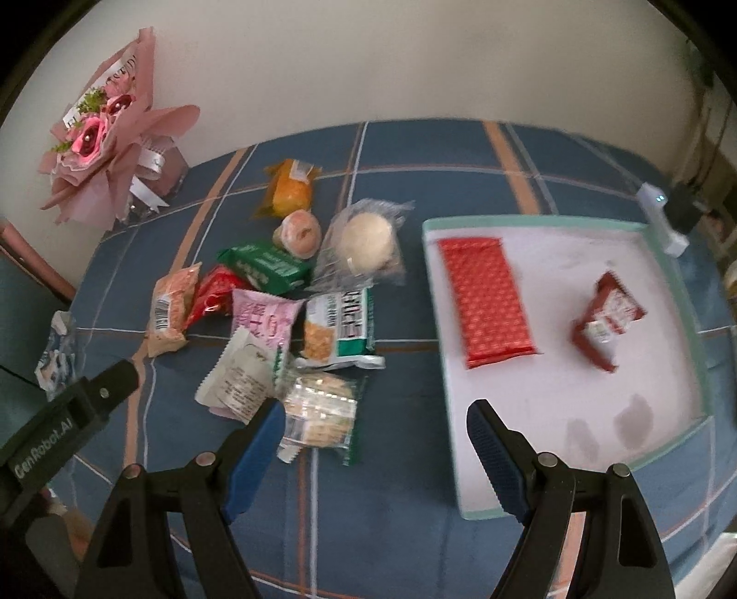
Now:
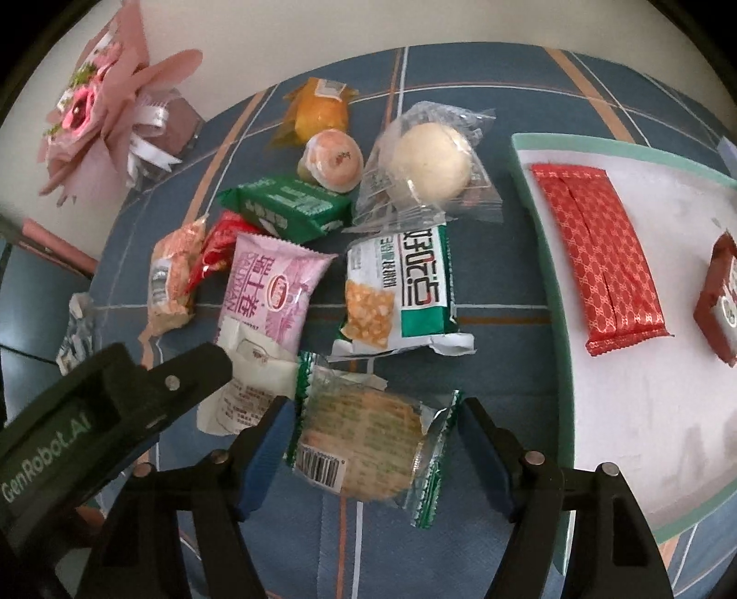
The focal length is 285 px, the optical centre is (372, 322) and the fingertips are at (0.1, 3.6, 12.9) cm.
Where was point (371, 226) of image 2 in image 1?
[323, 286]
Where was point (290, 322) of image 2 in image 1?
[281, 344]
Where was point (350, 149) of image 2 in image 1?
[312, 226]
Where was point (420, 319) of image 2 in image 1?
[349, 346]
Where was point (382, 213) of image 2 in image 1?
[331, 278]
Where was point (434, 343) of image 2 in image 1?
[356, 360]
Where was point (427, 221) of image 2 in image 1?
[359, 284]
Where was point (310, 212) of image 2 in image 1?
[284, 274]
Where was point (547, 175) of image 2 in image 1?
[450, 248]
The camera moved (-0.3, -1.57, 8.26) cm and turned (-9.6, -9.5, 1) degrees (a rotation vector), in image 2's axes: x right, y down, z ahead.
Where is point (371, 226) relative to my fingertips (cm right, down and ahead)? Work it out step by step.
Same point in image 1: (323, 286)
Lens distortion: too large to triangulate
Depth ≈ 15.4 cm
Right of the camera ≈ 0.0 cm
Down from the camera ≈ -5.4 cm
From the fingertips = (right, down, depth) − fingertips = (0.0, -5.4, 15.4) − (0.1, 3.6, 12.9) = (-0.1, -9.0, 2.5) cm
Between the fingers? no
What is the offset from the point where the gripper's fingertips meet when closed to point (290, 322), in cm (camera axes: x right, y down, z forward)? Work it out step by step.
Same point in image 1: (281, 344)
Lens distortion: too large to triangulate
Depth ≈ 14.2 cm
Right of the camera = (x − centre x) × depth ÷ focal length = (290 − 372) × 14.2 ÷ 285 = -4.1 cm
Down from the camera = (y − centre y) × depth ÷ focal length = (322 − 322) × 14.2 ÷ 285 = 0.0 cm
From the fingertips = (right, down, depth) − fingertips = (-4.1, 0.0, 14.2) − (0.1, 3.6, 12.9) = (-4.2, -3.6, 1.3) cm
Between the fingers? no
